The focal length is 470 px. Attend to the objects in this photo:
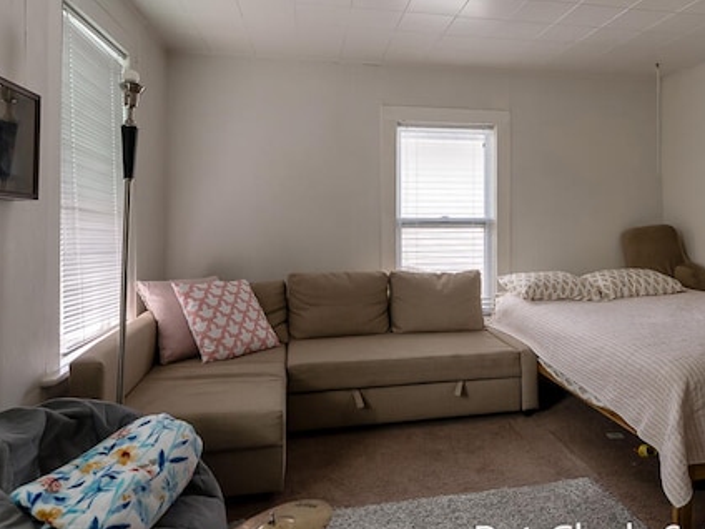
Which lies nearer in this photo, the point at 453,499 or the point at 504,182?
the point at 453,499

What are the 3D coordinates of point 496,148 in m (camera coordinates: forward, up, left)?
(3.80, 0.97, -1.20)

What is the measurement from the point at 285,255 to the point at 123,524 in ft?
8.37

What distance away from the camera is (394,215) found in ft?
12.4

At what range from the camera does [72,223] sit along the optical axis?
229 cm

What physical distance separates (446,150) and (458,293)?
1.23 metres

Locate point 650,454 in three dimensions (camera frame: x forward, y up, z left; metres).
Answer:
(2.33, -0.95, -1.51)

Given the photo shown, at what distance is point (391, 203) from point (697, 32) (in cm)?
242

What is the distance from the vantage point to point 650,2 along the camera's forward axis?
2.55 meters

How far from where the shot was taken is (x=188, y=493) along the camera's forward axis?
63.4 inches

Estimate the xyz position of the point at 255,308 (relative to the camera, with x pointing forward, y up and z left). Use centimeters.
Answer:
(308, -27, 60)

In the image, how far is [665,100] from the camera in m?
3.89

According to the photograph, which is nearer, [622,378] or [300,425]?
[622,378]

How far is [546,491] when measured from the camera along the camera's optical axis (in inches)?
82.6

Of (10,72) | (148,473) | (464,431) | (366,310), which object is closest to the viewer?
(148,473)

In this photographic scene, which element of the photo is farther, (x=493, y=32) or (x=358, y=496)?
(x=493, y=32)

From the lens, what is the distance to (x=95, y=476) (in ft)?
4.45

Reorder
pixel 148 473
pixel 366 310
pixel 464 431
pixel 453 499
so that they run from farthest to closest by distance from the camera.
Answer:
pixel 366 310 → pixel 464 431 → pixel 453 499 → pixel 148 473

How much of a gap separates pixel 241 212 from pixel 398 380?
1756 mm

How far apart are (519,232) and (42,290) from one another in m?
3.26

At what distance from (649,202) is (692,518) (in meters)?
2.96

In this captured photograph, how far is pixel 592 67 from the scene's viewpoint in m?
3.68

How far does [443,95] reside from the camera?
3.76 meters
